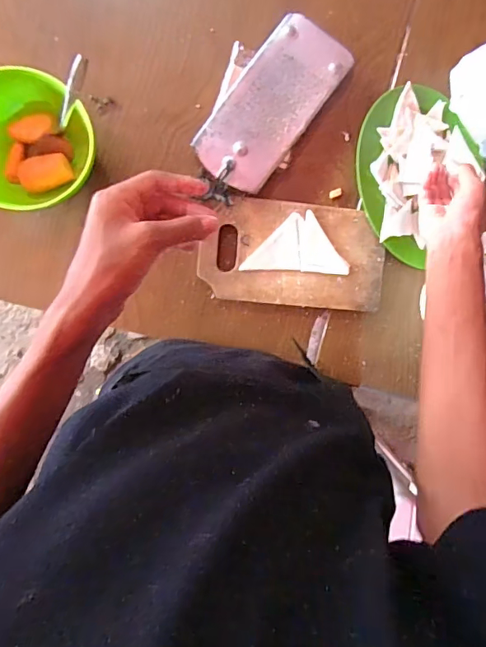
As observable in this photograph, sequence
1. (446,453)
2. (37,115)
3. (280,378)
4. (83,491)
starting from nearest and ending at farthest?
(83,491) → (446,453) → (280,378) → (37,115)

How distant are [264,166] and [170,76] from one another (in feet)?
0.562

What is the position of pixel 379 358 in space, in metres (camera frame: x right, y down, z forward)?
(0.196, 0.049, 0.666)

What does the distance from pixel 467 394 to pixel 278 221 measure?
33.2 centimetres

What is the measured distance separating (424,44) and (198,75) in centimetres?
31.5

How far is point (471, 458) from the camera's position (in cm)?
35.8

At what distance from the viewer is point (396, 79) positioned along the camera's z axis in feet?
2.016

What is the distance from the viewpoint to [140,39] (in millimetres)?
602

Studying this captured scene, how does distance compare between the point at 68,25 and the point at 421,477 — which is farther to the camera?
the point at 68,25

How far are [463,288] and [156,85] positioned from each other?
460 mm

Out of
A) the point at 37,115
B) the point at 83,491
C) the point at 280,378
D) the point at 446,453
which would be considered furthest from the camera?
the point at 37,115

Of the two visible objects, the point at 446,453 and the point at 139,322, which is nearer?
the point at 446,453

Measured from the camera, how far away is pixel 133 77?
1.987ft

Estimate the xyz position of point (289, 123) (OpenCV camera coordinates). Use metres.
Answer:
(0.062, -0.261, 0.599)

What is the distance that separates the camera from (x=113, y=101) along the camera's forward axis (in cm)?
60.2

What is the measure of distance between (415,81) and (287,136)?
0.664 feet

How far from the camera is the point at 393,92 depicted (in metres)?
0.598

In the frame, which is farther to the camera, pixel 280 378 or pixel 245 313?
pixel 245 313

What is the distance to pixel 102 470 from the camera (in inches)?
12.21

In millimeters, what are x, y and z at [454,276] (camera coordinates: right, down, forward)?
(208, -47, 446)

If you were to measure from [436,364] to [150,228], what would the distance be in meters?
0.274

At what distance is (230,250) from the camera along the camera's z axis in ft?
2.062

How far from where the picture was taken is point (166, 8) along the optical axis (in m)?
0.599
